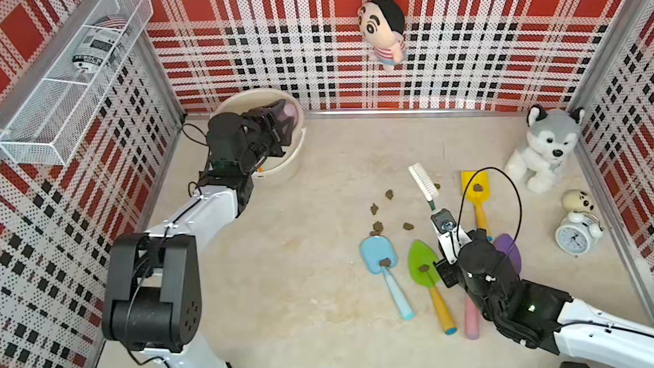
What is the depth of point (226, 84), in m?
1.208
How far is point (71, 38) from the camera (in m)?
0.774
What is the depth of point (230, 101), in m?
1.019
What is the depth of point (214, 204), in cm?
61.9
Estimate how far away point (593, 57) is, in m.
1.128
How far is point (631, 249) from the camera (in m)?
1.001
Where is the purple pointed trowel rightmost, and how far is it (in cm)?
(505, 243), 96.7 cm
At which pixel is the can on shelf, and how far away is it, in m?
(100, 44), 0.790 m
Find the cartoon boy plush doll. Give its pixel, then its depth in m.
(381, 23), 0.921 m
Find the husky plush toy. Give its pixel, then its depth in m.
(551, 136), 0.931 m
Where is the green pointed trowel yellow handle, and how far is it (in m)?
(422, 265), 0.935 m
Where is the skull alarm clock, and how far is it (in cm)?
(575, 235), 91.8 cm
